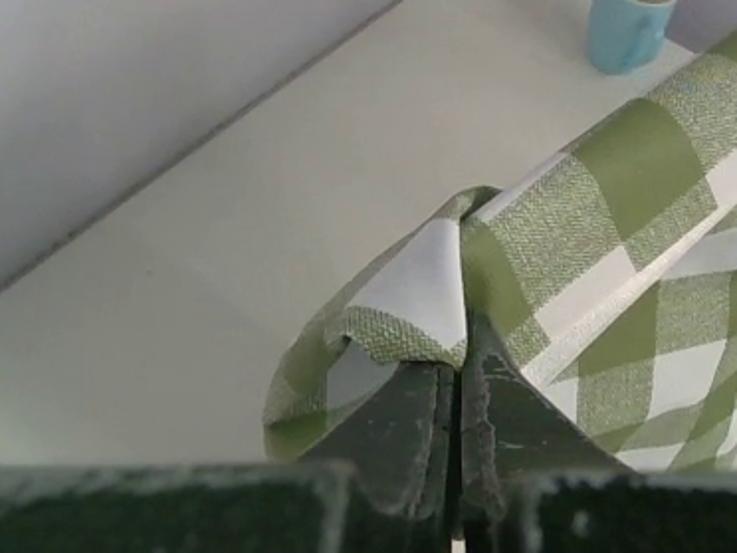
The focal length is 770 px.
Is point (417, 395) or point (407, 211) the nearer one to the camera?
point (417, 395)

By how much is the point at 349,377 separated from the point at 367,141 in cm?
62.1

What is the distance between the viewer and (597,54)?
2.597 ft

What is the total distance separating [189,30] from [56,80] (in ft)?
0.401

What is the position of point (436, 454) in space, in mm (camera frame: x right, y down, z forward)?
(7, 19, 83)

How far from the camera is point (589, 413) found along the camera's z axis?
0.211 m

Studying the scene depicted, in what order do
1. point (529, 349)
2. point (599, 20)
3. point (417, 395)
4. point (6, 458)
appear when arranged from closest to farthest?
point (417, 395) → point (529, 349) → point (6, 458) → point (599, 20)

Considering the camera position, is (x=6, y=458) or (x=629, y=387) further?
(x=6, y=458)

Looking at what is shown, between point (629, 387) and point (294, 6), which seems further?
point (294, 6)

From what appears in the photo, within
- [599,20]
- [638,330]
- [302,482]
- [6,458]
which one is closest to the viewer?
[302,482]

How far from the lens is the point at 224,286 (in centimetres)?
63.8

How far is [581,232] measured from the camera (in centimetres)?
15.7

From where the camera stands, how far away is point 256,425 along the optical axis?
57.3 cm

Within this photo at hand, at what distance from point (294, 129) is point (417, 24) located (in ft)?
0.683

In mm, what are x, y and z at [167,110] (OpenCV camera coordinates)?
(-170, -143, 678)

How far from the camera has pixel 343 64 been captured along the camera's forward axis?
0.795 m

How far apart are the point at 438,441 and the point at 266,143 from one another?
0.664 metres

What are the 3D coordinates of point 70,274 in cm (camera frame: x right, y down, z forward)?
(-23.3, -0.3, 64.2)

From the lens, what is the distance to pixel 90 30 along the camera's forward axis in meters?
0.567

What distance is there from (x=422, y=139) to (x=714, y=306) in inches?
21.32

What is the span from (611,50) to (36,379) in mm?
607

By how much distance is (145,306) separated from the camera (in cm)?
62.8

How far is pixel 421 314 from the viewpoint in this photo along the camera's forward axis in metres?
0.120
